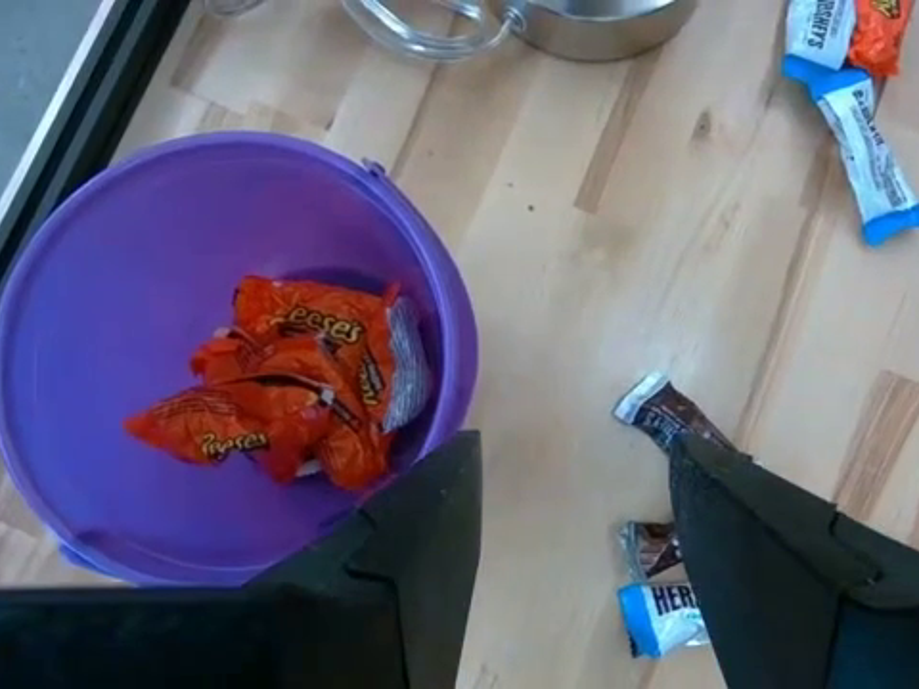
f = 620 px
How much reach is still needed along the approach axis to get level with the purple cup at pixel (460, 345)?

9.1cm.

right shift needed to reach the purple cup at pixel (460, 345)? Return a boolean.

False

